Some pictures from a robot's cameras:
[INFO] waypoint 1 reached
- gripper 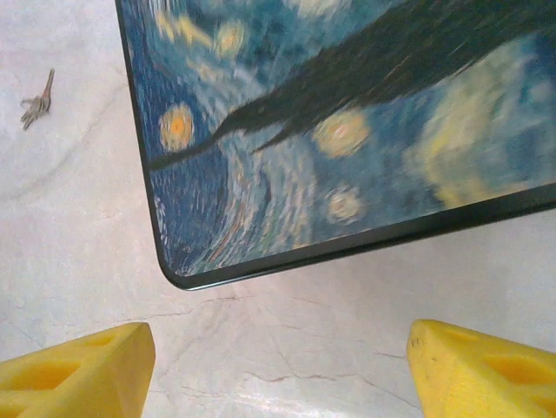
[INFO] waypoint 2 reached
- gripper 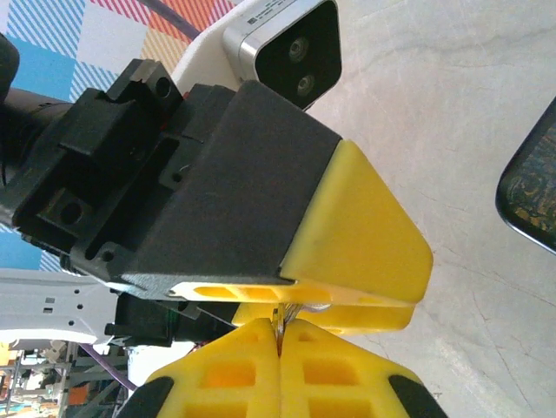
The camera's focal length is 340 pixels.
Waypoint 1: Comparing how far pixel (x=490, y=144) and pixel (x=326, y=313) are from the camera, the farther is pixel (x=326, y=313).
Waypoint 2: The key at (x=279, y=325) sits 8.4 centimetres from the camera.
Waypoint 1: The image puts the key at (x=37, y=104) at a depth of 32.0 centimetres.
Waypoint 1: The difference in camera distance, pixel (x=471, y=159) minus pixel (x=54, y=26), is -23.1 centimetres.
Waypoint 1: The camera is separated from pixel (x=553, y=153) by 7.7 centimetres.
